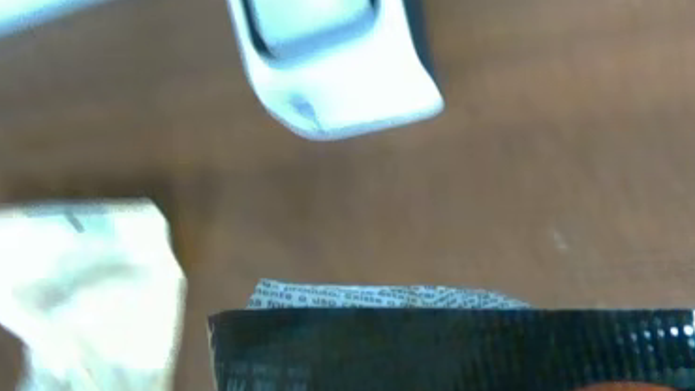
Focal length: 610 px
| the point at (x=667, y=262) vs the point at (x=46, y=62) nearer | The point at (x=667, y=262). |
| 3D dist the point at (x=46, y=62) to the point at (x=558, y=12) | 41 centimeters. |
| the point at (x=558, y=12) depth value | 31 centimeters. |
| camera depth of the point at (x=541, y=262) | 30 centimeters. |
